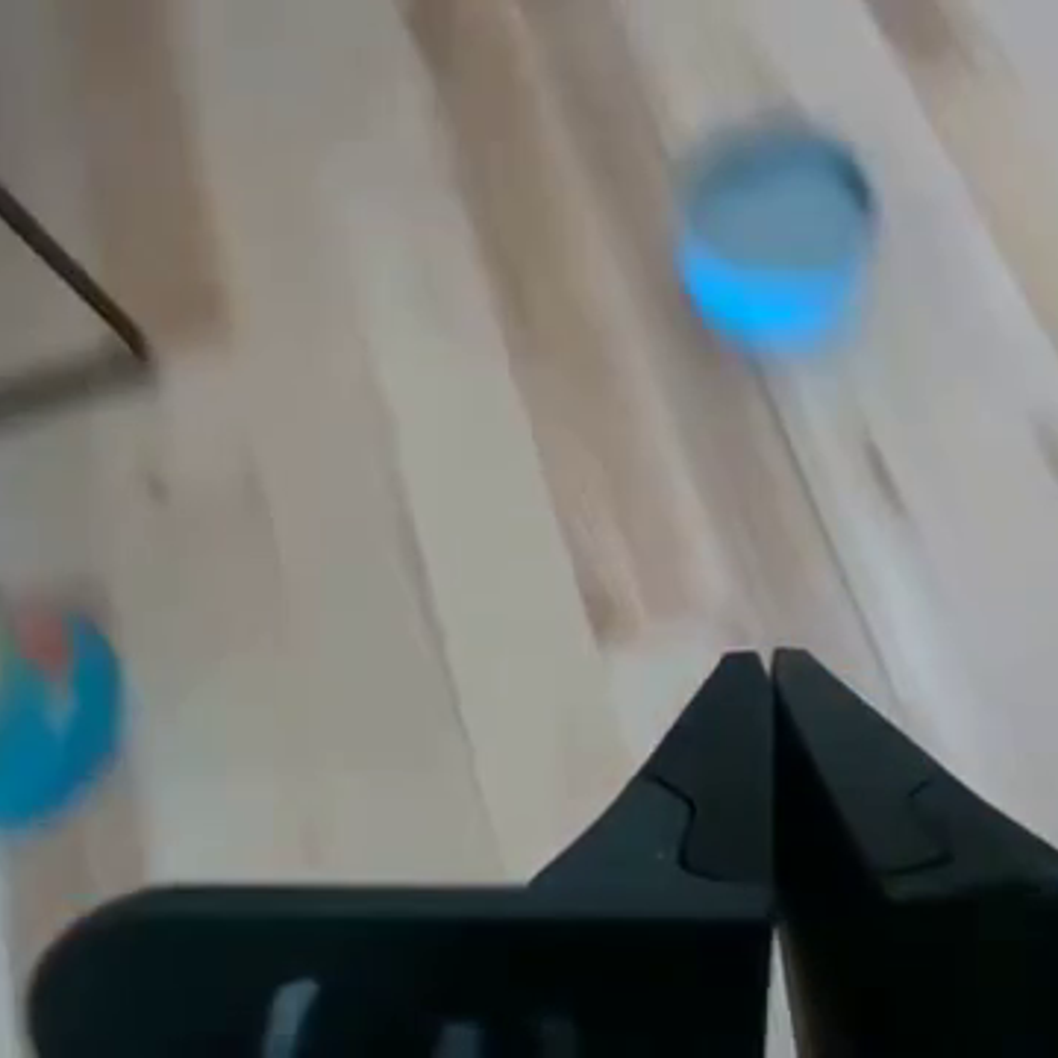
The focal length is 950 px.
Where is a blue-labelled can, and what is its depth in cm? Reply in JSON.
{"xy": [777, 207], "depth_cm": 32.5}
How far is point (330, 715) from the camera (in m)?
0.289
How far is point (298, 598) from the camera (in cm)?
30.4
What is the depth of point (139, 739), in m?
0.287
